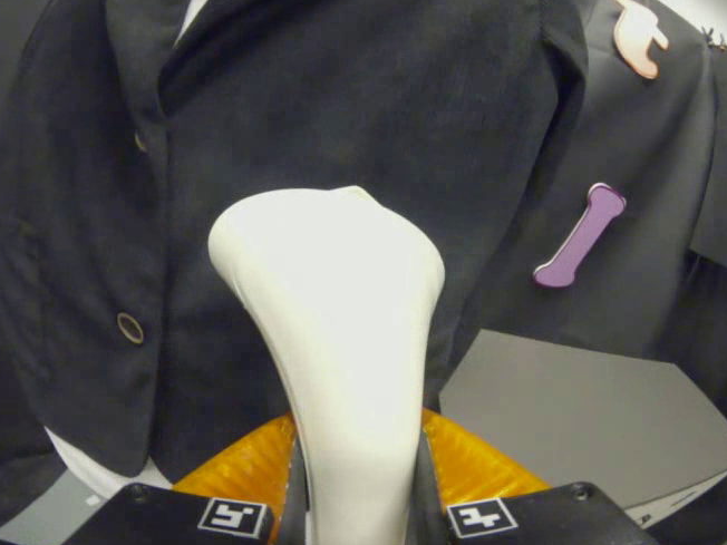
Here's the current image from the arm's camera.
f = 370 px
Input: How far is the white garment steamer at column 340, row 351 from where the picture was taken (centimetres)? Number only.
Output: 11.6
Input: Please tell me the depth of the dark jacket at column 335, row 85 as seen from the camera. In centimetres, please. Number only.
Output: 15.2
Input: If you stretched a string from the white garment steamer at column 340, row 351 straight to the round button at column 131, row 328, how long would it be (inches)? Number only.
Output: 5.3
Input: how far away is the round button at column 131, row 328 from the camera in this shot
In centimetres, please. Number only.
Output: 17.3
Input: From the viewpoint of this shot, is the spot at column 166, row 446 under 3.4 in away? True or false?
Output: False.
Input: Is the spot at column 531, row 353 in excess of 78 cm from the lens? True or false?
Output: False.
